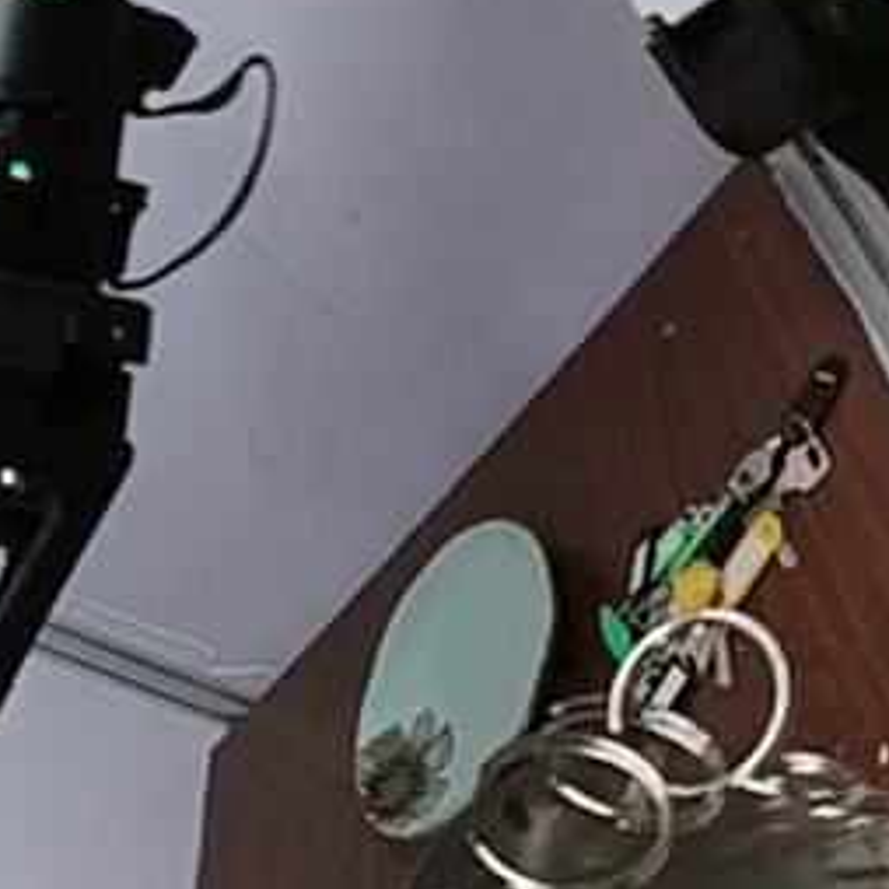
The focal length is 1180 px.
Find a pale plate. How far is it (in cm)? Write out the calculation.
Position in the image: (463, 656)
Edge pixels: (404, 836), (508, 524)
Span in pixels = sqrt((508 - 404)^2 + (836 - 524)^2) = 329 px
Actual span: about 19.3 cm
Distance from the camera = focal length * actual span / span in pixels = 1180 * 19.3 / 329 = 69.2 cm
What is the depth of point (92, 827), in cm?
95.2
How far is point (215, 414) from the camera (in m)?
0.868
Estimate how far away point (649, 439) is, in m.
0.628
